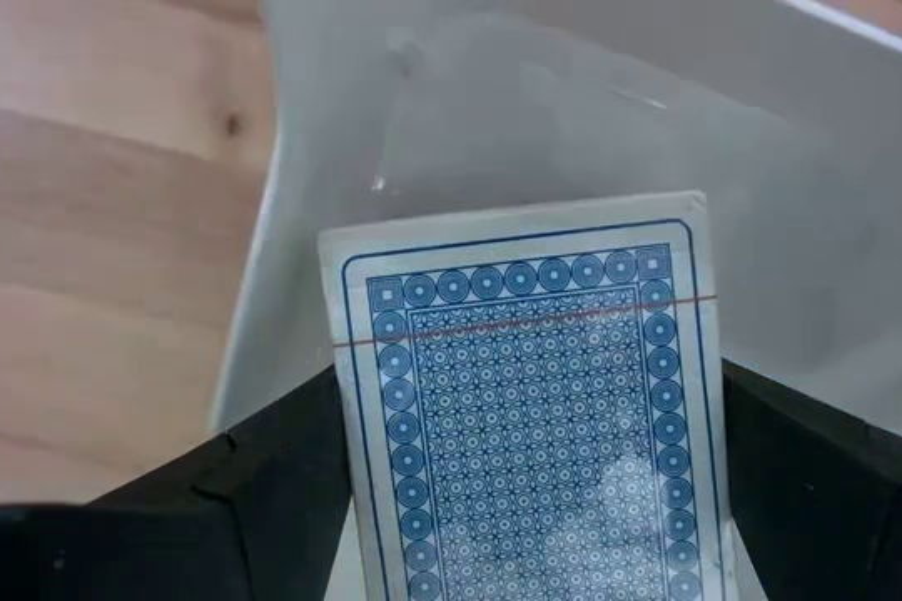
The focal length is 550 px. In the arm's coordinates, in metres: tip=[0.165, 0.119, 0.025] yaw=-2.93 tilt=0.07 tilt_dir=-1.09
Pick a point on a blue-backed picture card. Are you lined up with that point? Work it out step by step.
Blue-backed picture card: at (523, 316)
Spot straight below the gripper: (542, 388)
Error right in the picture ≈ -0.005 m
Error up in the picture ≈ 0.020 m
Picture right, in the arm's axes = (cos(yaw), sin(yaw)) = (cos(-2.93), sin(-2.93)) = (-0.978, -0.210)
Picture up, in the arm's axes = (-sin(yaw), cos(yaw)) = (0.210, -0.978)
Move = error right × picture right + error up × picture up = -0.005 × (-0.978, -0.210) + 0.020 × (0.210, -0.978) = (0.009, -0.019) m
Target = tip + move = (0.165, 0.119) + (0.009, -0.019) = (0.174, 0.100) m
Distance to move = √(0.009² + (-0.019)²) = 0.021 m
Lined up (within 0.02 m)? 0.021 ≥ 0.02, so no
